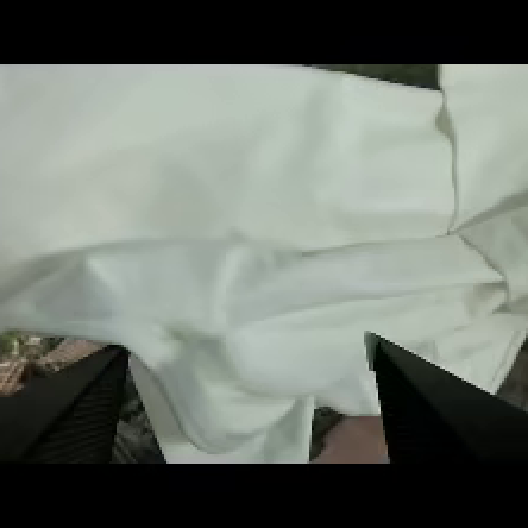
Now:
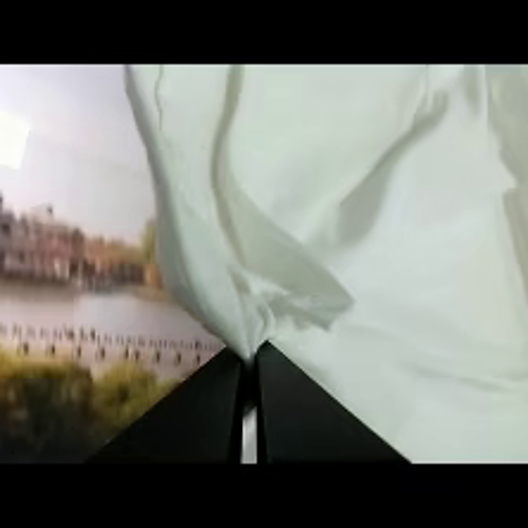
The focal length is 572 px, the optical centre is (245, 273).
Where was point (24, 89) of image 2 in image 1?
out of view
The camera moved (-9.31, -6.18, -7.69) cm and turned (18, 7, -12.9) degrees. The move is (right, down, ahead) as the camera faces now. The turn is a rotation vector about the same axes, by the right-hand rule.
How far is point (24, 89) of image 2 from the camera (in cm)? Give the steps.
In image 1: out of view, so can't triangulate
Estimated depth ≈ 25.1 cm
